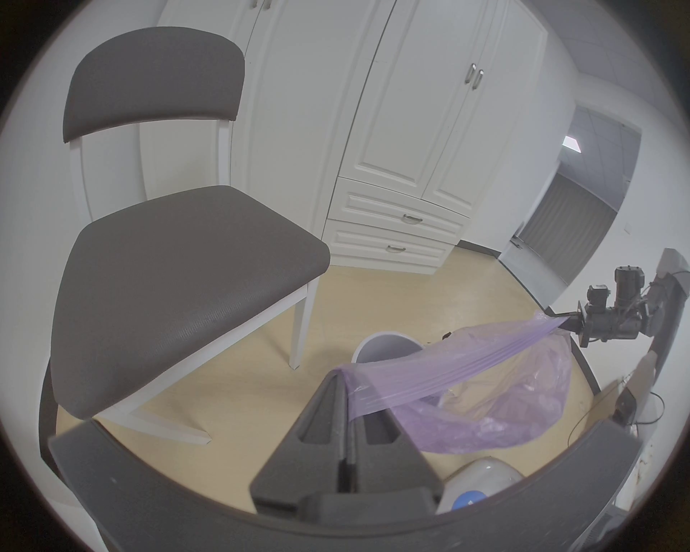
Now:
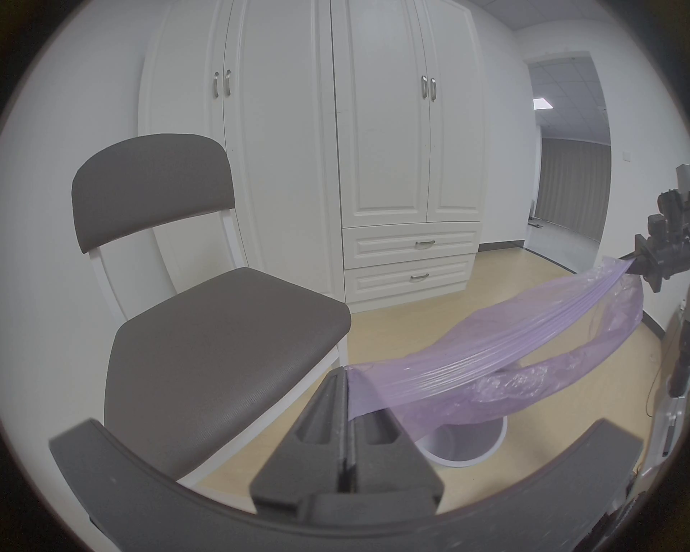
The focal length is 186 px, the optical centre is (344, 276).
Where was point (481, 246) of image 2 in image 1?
[461, 242]
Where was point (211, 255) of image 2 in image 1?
[194, 168]
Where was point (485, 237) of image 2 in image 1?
[468, 236]
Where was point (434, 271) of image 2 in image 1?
[411, 248]
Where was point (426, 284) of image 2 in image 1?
[399, 257]
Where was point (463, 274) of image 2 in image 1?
[436, 260]
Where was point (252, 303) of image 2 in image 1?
[231, 221]
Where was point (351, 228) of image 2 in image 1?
[347, 179]
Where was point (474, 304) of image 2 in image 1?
[437, 290]
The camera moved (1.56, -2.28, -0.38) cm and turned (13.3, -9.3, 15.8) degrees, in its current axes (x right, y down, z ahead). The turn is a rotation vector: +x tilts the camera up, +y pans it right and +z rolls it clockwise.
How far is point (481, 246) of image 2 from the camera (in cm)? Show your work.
In image 1: (461, 242)
Lens distortion: too large to triangulate
Estimated depth ≈ 164.8 cm
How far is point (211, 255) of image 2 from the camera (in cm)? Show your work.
In image 1: (194, 168)
Lens distortion: too large to triangulate
Estimated depth ≈ 65.8 cm
